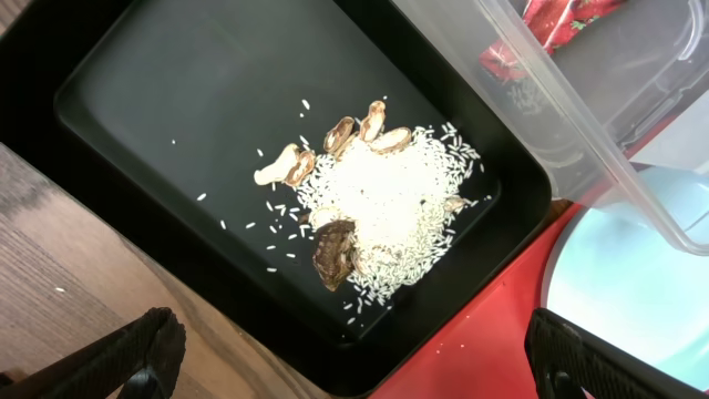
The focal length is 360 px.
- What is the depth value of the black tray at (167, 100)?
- 8.5 inches, roughly.
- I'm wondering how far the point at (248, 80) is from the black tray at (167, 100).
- That's roughly 2.0 inches.
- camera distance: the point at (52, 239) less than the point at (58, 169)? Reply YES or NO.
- NO
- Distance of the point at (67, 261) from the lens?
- It's roughly 9.1 inches from the lens.
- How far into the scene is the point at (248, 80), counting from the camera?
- It's roughly 8.6 inches from the lens.
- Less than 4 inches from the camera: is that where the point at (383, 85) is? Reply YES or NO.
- NO
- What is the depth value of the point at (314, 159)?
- About 9.0 inches.
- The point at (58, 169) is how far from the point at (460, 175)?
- Estimated: 9.3 inches.
